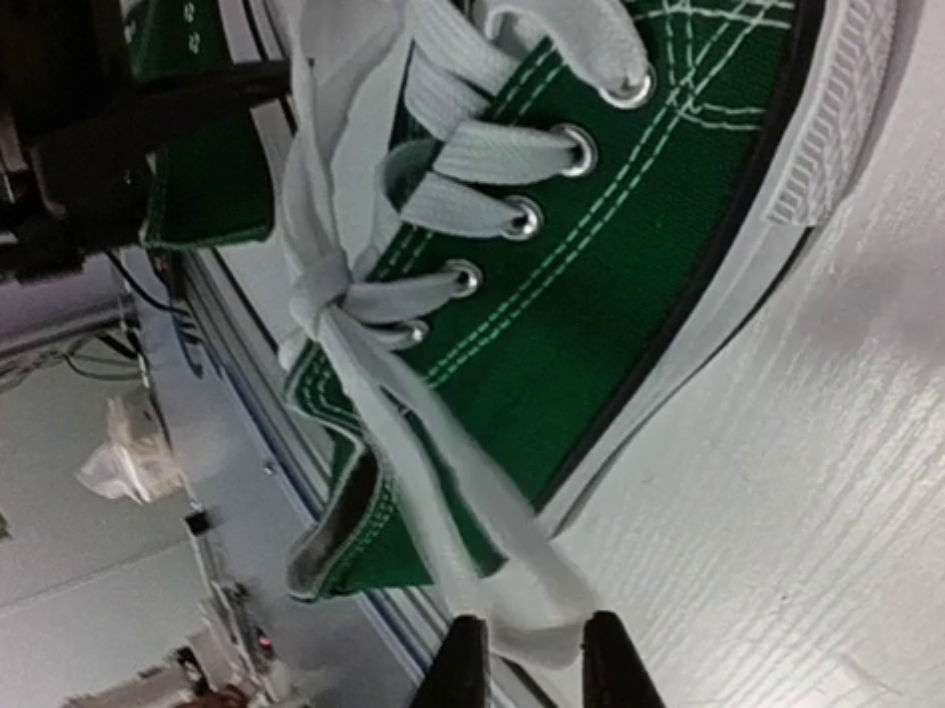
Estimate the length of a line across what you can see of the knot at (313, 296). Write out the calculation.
Physical span: about 1.5 cm
Edges: (297, 320), (344, 255)
Span in the image = sqrt((344 - 297)^2 + (320 - 255)^2) = 80 px
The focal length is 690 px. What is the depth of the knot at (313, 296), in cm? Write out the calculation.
Distance from the camera = focal length * physical span / span in the image = 690 * 1.5 / 80 = 12.9 cm
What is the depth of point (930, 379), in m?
0.111
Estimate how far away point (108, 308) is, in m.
0.744
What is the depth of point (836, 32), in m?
0.086
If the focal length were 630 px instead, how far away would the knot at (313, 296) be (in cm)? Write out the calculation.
Distance from the camera = focal length * physical span / span in the image = 630 * 1.5 / 80 = 11.8 cm
